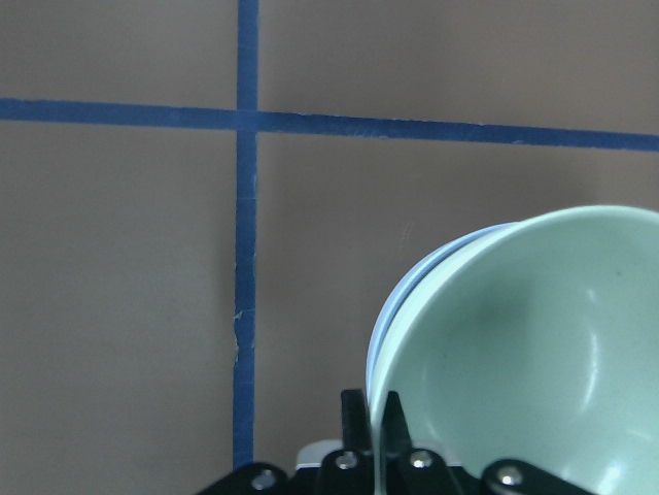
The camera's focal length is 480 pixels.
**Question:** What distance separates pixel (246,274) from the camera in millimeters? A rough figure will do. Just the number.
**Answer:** 234

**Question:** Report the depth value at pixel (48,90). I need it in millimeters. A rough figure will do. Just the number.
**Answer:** 214

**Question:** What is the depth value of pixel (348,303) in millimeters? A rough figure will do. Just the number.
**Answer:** 244

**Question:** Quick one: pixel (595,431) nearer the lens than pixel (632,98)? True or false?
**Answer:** True.

